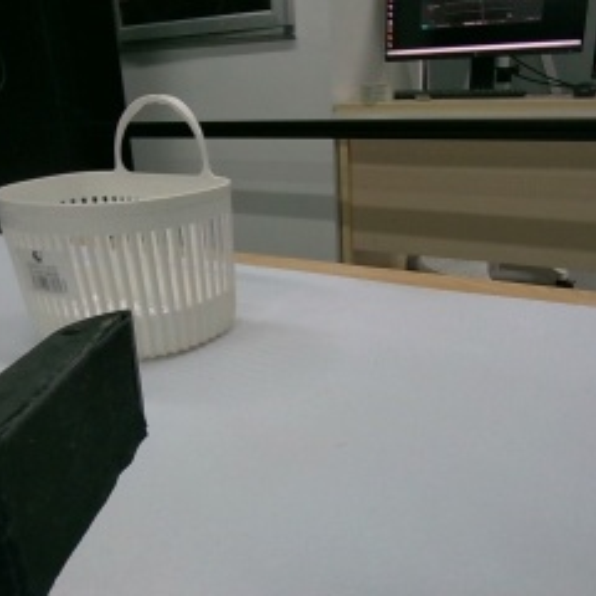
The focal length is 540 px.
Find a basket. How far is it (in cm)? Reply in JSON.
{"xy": [115, 234], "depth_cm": 30.3}
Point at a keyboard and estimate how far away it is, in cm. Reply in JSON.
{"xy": [406, 93], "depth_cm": 154.3}
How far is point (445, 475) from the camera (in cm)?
23.0
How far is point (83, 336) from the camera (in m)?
0.083
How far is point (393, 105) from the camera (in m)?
1.416
